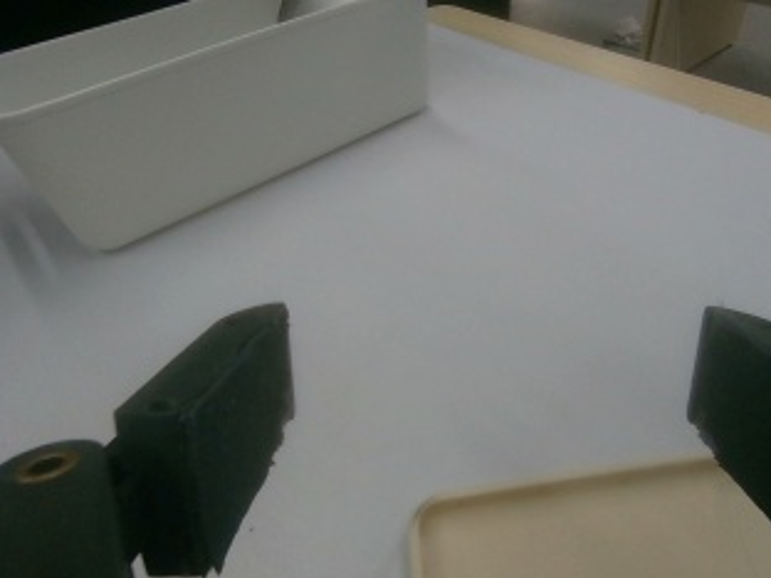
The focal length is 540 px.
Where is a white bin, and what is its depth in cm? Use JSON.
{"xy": [151, 112], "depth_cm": 29.4}
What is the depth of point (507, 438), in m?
0.224
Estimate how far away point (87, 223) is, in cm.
31.1
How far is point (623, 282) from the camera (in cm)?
27.9
